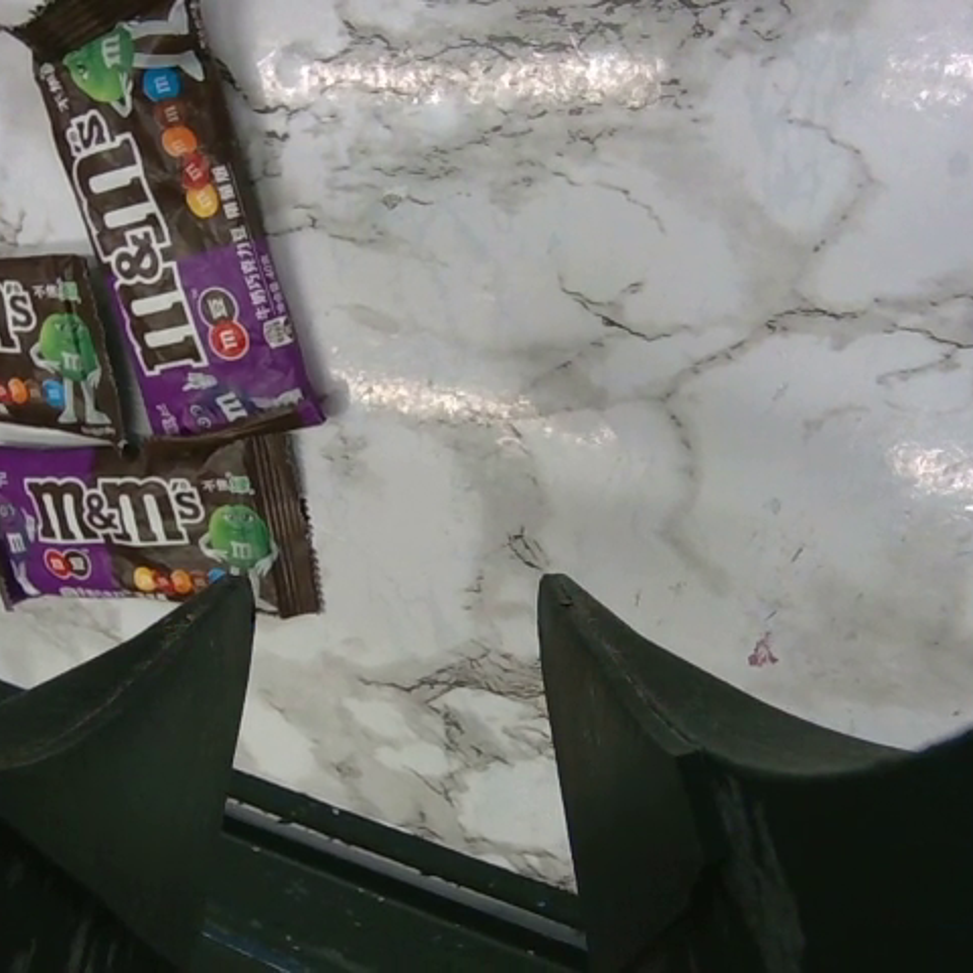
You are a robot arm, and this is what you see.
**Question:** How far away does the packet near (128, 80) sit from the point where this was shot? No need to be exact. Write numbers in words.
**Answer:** One hundred ninety-nine millimetres.

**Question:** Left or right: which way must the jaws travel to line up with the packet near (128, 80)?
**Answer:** Left.

